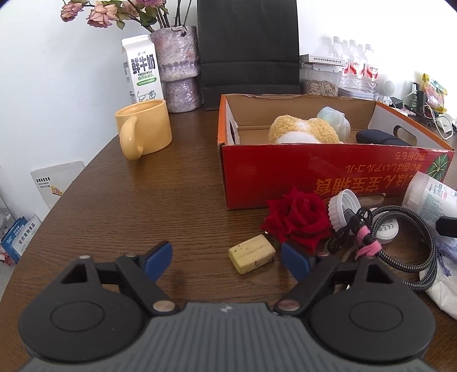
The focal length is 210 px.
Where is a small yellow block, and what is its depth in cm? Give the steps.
Position in the image: (254, 252)
Edge pixels: (232, 263), (271, 244)
Apparent size = sqrt((271 - 232)**2 + (263 - 244)**2) = 43 px
Actual size ~ 3.3 cm
Distance = focal length * actual size / apparent size = 210 * 3.3 / 43 = 16.1 cm
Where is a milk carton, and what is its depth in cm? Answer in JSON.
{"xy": [140, 66], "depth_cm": 40.7}
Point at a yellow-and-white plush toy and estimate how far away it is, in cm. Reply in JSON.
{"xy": [286, 129], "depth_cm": 24.3}
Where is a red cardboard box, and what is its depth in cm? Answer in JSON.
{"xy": [259, 171], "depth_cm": 18.2}
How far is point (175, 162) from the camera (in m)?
0.308
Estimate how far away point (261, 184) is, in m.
0.191
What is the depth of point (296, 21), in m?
0.382
